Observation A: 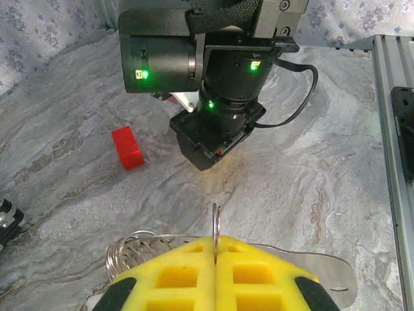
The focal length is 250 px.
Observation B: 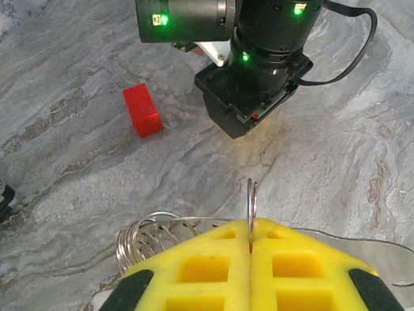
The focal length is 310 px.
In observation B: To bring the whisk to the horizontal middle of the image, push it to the left.
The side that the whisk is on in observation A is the right.
